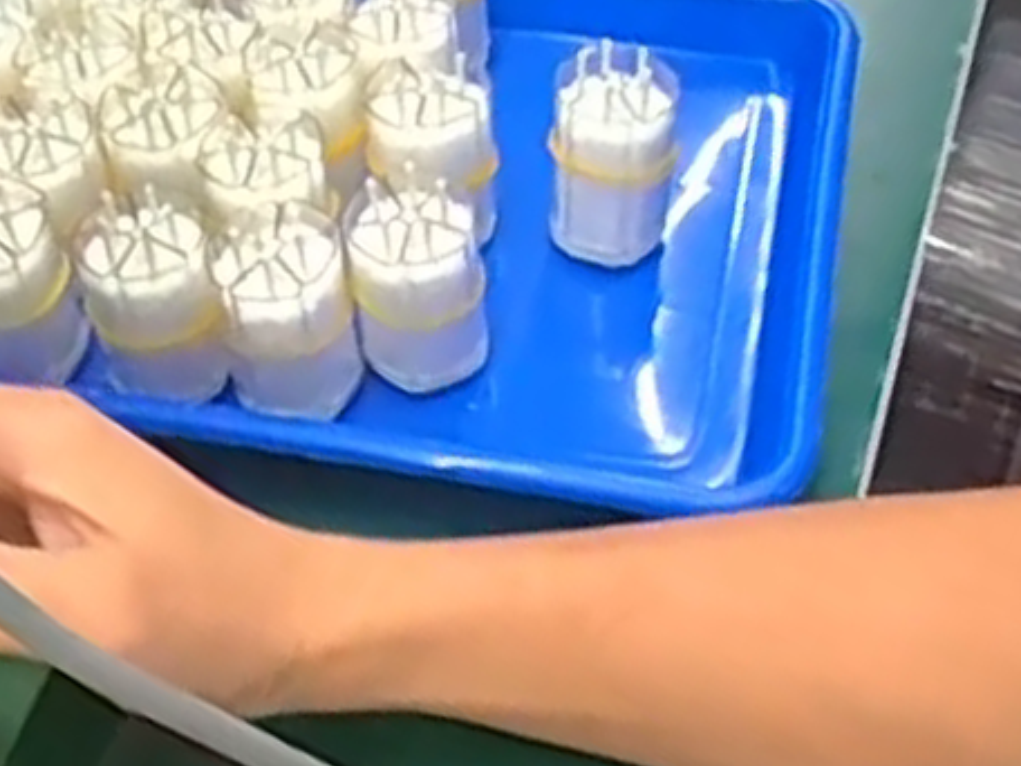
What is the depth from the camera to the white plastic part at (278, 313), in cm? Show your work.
Opposite edges: (275, 212), (310, 420)
Actual size parallel to the image plane ≈ 6.4 cm
Size in the image = √((310 − 275)² + (420 − 212)²) = 211 px
Focal length ≈ 1600 px
Depth = focal length × actual size ÷ size in the image = 1600 × 6.4 ÷ 211 = 48.5 cm
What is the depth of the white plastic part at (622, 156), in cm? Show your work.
Opposite edges: (612, 41), (612, 271)
Actual size parallel to the image plane ≈ 7.4 cm
Size in the image = 271 − 41 = 230 px
Depth = focal length × actual size ÷ size in the image = 1600 × 7.4 ÷ 230 = 51.5 cm
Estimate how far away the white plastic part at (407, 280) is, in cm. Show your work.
Opposite edges: (399, 191), (437, 393)
Actual size parallel to the image plane ≈ 6.3 cm
Size in the image = √((437 − 399)² + (393 − 191)²) = 206 px
Depth = focal length × actual size ÷ size in the image = 1600 × 6.3 ÷ 206 = 48.9 cm
